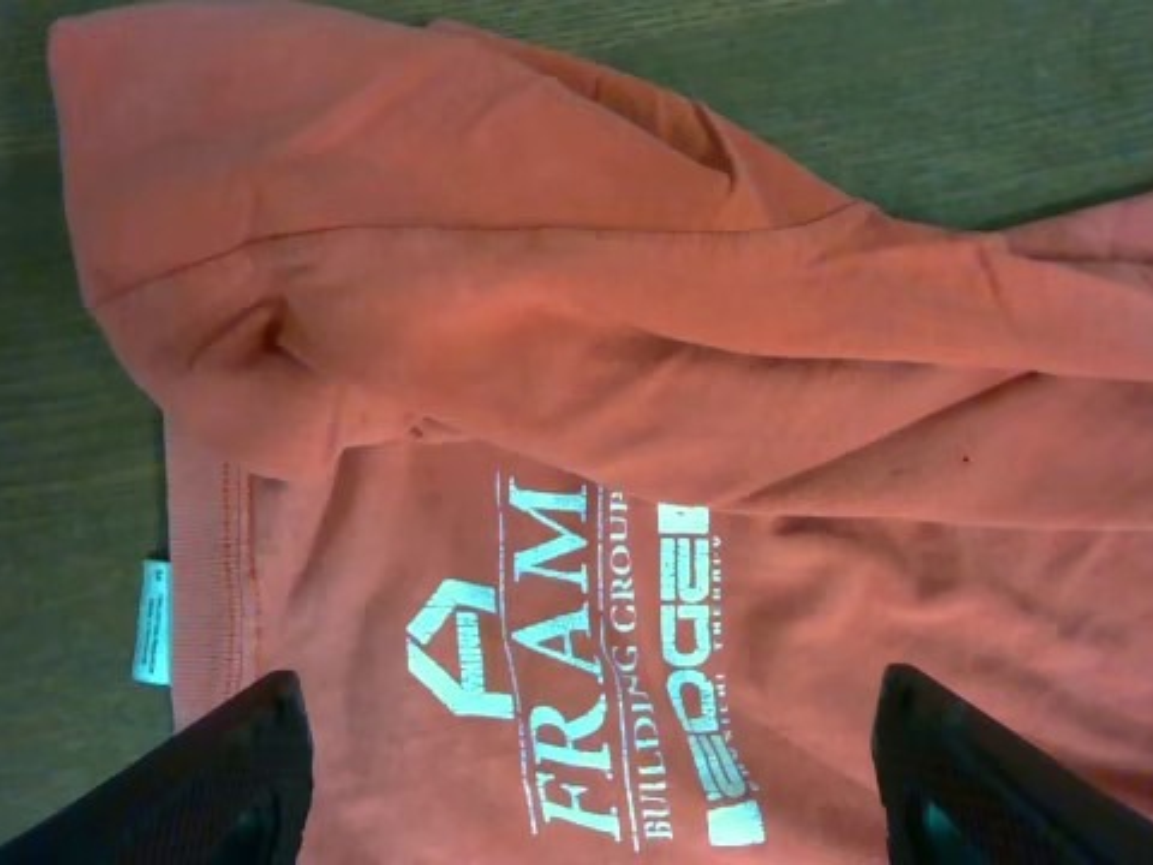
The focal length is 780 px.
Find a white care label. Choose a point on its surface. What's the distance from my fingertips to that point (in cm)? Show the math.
Where the fingertips would meet: at (590, 709), depth ≈ 9.5 cm
White care label: at (154, 613), depth ≈ 21.7 cm
Ahead = object depth - fingertip depth = 21.7 - 9.5 = 12.2 cm
Right of the fingertips ≈ -12.3 cm
Down from the fingertips ≈ 1.7 cm
Total distance = sqrt(ahead^2 + right^2 + down^2) = sqrt(12.2^2 + (-12.3)^2 + 1.7^2) = 17.4 cm
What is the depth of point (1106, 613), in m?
0.228
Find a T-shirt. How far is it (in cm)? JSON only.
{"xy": [661, 440], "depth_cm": 21.2}
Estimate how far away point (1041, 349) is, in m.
0.226
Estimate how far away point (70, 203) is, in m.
0.188
